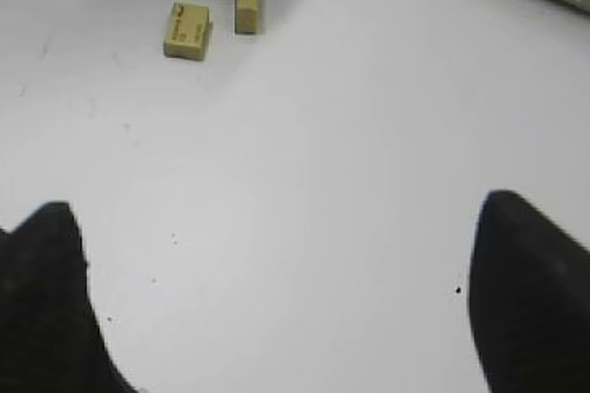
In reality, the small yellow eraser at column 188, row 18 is twenty-two millimetres wide.
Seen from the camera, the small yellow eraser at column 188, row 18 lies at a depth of four hundred thirty-five millimetres.
